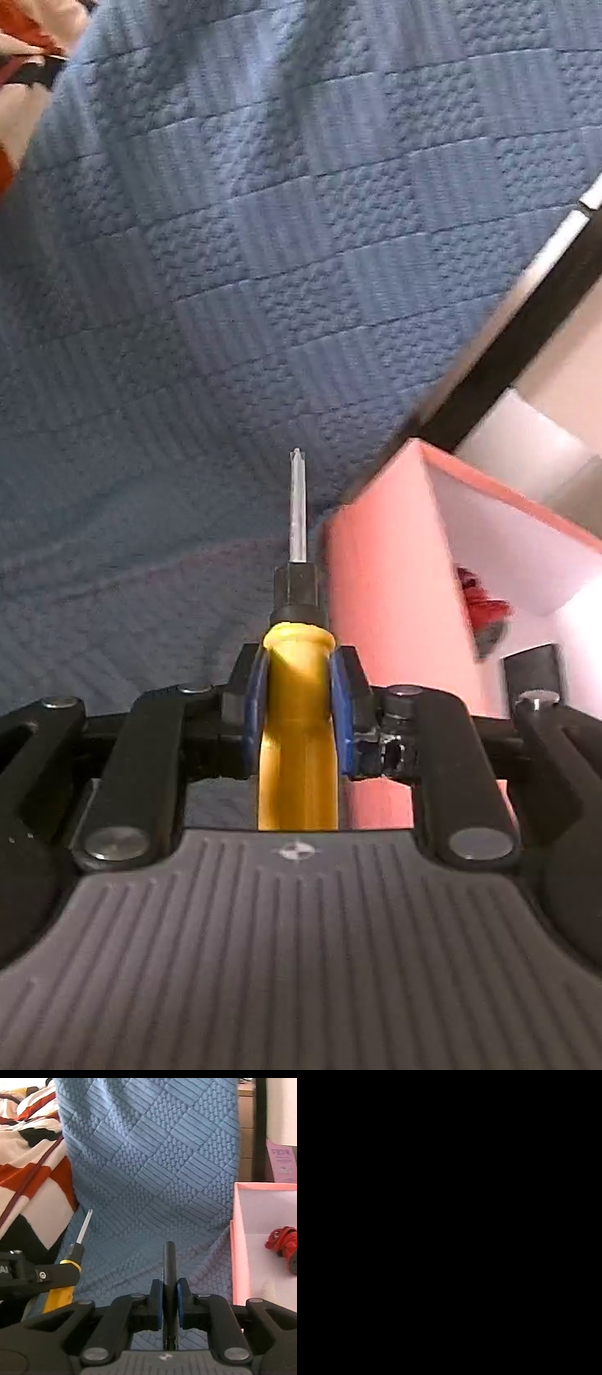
<question>What is the depth value of the thin black stick seen at 170,1263?
A: 6.5cm
B: 13.2cm</question>
<answer>B</answer>
<question>Answer this for the image: the spot at 257,1259 closer to the camera than the spot at 61,1228?
A: No
B: Yes</question>
<answer>B</answer>
<question>What distance is the spot at 172,1156 from the camera at?
A: 17.4cm
B: 27.3cm
C: 42.7cm</question>
<answer>C</answer>
<question>What's the distance to the spot at 151,1140 from the camera position?
A: 91.1cm
B: 42.0cm
C: 429.5cm
D: 197.8cm</question>
<answer>B</answer>
<question>Report the point-to-point distance between the thin black stick seen at 170,1263 and the spot at 172,1156.
A: 17.1cm
B: 33.2cm</question>
<answer>B</answer>
